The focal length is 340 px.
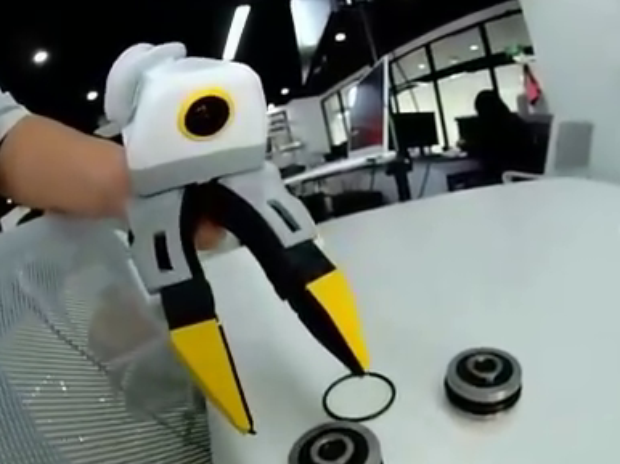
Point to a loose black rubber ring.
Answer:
(360, 397)

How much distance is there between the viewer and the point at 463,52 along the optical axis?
9.790 ft

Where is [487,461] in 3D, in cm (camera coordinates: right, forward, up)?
(7.9, 11.0, -9.9)

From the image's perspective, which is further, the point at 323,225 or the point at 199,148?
the point at 323,225

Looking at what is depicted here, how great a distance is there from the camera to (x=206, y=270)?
0.538m

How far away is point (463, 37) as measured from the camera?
290.6 cm

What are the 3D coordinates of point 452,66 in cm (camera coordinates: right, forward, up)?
(143.8, 318.3, 190.3)

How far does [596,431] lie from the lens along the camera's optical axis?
10.0 cm

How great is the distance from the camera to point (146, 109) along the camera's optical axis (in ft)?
0.462

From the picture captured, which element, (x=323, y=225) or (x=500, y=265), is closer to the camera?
(x=500, y=265)

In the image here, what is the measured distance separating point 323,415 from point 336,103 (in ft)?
16.675

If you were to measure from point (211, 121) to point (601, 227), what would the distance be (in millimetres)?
537

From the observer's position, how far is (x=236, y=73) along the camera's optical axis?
0.154 meters

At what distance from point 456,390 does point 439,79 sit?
3.979 meters

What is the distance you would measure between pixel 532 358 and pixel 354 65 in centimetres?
471.3

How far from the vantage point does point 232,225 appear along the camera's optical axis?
192 millimetres

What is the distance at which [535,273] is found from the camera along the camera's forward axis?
281mm

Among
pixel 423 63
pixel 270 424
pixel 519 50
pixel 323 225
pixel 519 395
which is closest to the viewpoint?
pixel 519 395
